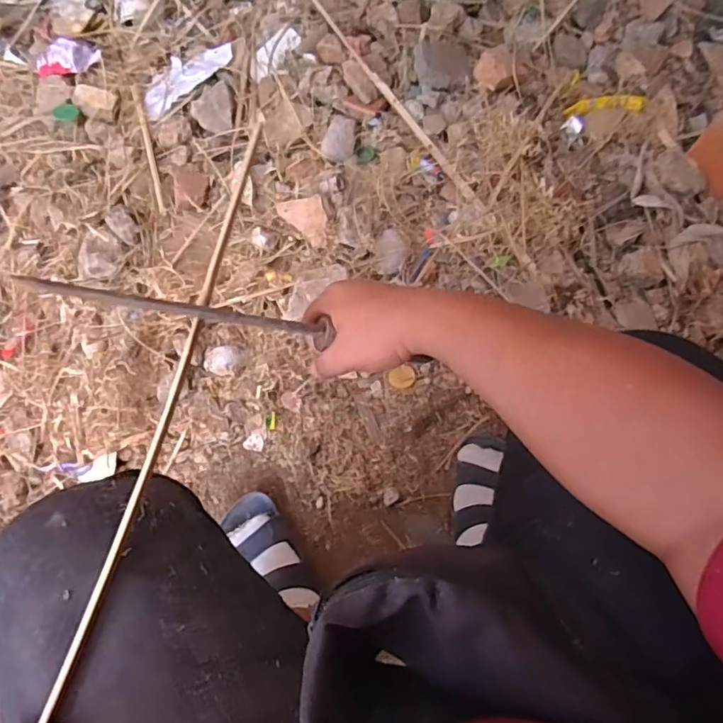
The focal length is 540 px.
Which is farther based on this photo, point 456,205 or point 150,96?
point 150,96

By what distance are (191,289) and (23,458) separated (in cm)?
34.6

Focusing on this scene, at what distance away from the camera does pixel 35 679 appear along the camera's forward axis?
0.335 metres

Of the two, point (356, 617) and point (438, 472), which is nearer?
point (356, 617)

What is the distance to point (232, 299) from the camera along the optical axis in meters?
0.829

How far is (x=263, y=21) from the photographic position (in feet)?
3.188

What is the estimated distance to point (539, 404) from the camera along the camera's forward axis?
1.054ft

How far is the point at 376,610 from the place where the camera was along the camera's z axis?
313 mm

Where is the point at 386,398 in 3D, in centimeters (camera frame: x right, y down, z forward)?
(3.7, 5.4, 80.3)

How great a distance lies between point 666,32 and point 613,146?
27.1 centimetres

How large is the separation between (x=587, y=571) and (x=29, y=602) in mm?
360

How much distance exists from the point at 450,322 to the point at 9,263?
2.622ft

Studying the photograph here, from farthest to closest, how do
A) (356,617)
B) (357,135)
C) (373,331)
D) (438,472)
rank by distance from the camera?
(357,135), (438,472), (373,331), (356,617)

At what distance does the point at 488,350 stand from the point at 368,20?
2.852 feet

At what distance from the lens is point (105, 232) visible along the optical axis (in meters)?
0.862

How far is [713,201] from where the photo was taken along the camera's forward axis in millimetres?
821

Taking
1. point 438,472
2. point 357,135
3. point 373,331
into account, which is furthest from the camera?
point 357,135

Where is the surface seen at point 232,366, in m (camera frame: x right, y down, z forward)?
(-0.188, 0.007, 0.793)

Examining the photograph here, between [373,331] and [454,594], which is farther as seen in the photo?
[373,331]

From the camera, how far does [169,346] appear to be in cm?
80.1

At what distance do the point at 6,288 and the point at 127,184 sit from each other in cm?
25.0

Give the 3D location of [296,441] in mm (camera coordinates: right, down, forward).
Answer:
(-94, 116, 786)

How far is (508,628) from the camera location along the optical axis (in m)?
0.309
